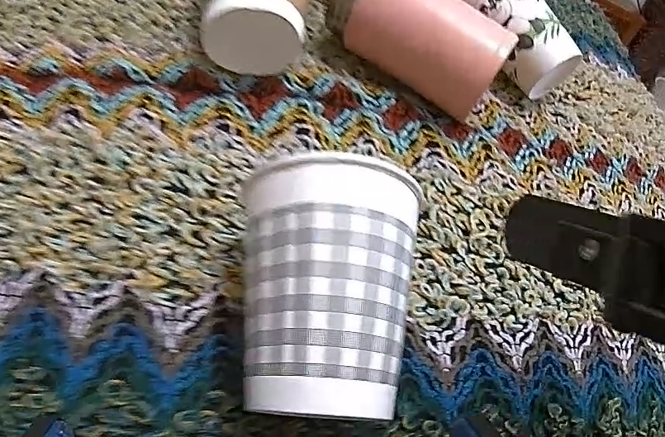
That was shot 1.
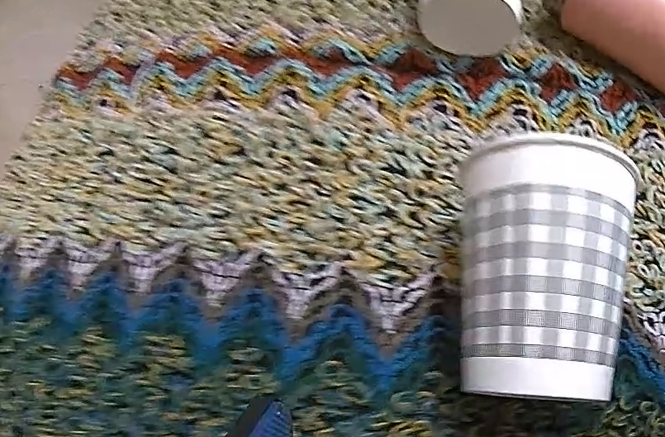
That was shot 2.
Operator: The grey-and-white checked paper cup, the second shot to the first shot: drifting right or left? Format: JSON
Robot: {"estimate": "left"}
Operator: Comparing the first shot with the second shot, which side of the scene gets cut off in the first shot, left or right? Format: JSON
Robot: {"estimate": "left"}
